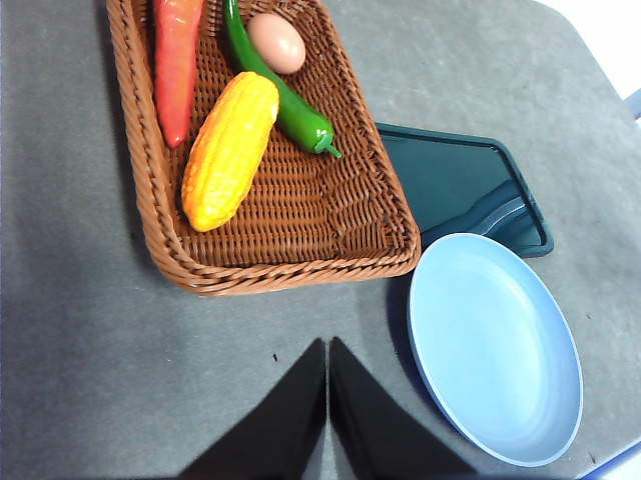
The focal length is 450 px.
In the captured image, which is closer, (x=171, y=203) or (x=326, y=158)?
(x=171, y=203)

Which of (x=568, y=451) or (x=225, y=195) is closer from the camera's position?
(x=225, y=195)

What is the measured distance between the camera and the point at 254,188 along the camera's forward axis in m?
0.357

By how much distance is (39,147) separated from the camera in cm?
30.3

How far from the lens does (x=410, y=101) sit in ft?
1.817

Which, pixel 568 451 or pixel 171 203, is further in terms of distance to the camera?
pixel 568 451

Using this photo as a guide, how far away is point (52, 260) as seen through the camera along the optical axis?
275 mm

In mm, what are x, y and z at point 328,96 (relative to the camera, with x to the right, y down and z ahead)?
(0, -131, 412)

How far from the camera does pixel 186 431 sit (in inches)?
10.52

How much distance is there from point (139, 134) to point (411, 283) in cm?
23.0

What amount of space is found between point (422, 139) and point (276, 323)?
298 millimetres

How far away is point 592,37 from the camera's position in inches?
42.64

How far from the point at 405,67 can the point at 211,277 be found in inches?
17.60

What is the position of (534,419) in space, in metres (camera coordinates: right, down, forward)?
(0.182, 0.159, 0.404)

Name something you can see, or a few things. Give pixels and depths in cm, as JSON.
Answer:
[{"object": "brown wicker basket", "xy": [373, 200], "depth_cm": 36.4}, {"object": "light-blue plate", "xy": [496, 345], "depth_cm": 42.8}, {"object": "yellow-orange corn", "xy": [228, 150], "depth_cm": 30.6}, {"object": "green pepper", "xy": [281, 95], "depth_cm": 38.3}, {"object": "red-orange carrot", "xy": [177, 60], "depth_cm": 33.2}, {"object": "egg", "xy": [277, 42], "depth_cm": 40.2}]

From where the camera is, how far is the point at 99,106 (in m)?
0.340

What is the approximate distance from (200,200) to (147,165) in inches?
1.61

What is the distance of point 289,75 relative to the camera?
43.7cm
